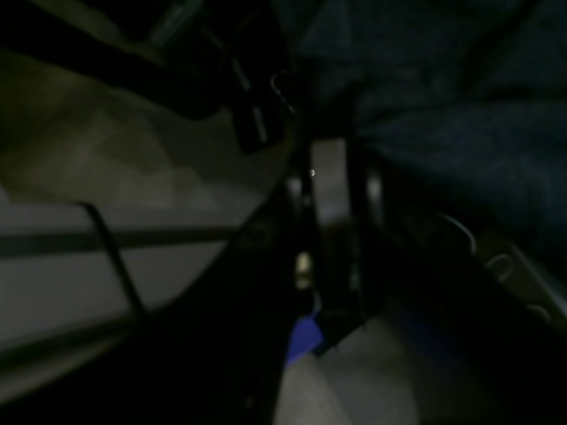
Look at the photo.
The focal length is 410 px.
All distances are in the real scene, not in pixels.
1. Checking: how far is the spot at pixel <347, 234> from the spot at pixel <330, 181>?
Around 0.013 metres
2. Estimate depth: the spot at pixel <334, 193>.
Around 0.097 metres
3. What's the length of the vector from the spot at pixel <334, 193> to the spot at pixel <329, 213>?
Around 0.005 metres
